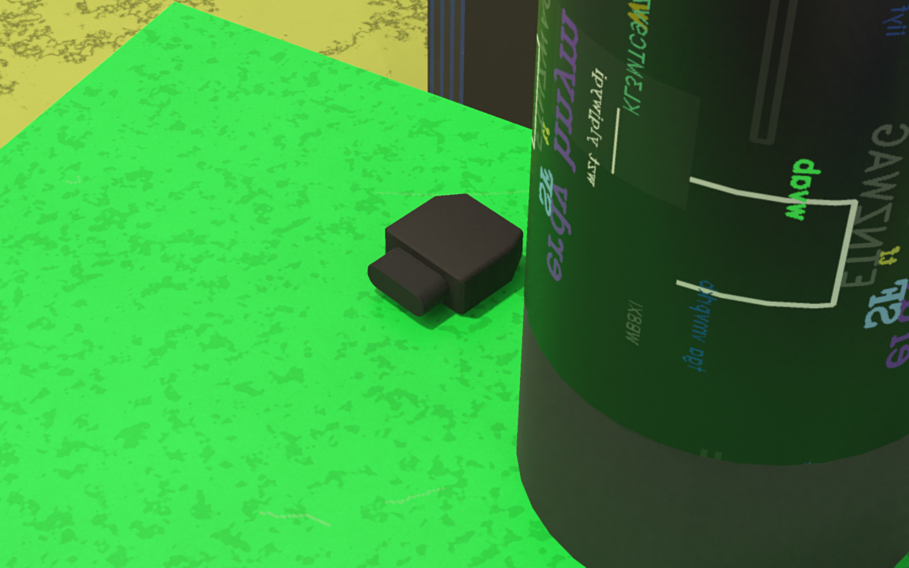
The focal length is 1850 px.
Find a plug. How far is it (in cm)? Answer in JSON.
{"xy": [447, 255], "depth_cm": 36.3}
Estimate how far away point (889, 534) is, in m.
0.309
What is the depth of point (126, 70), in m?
0.421
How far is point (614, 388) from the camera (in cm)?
28.6
